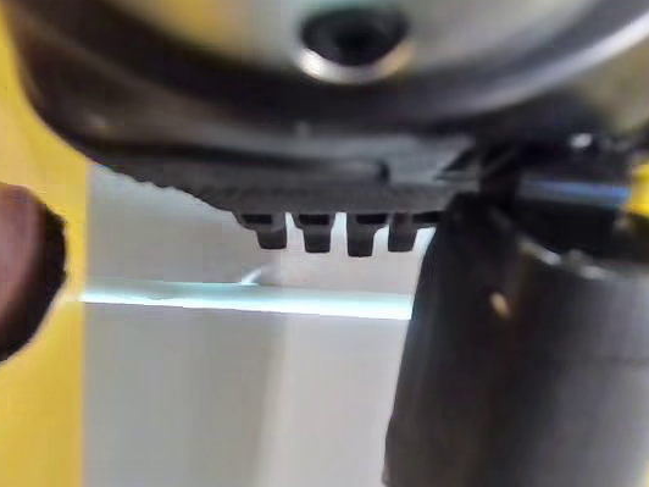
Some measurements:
Question: Between pixel 50,360 and pixel 15,198, what's closest to the camera?
Answer: pixel 15,198

Question: depth of pixel 528,193
Answer: 4.4 cm

Question: In this image, is pixel 51,341 over 16 cm away from the camera? (Y/N)
Answer: N

Question: pixel 552,455 further than 1.8 cm from cam
(Y/N)
Answer: Y

Question: Compute the depth of pixel 606,469 in camera coordinates.
Answer: 3.6 cm

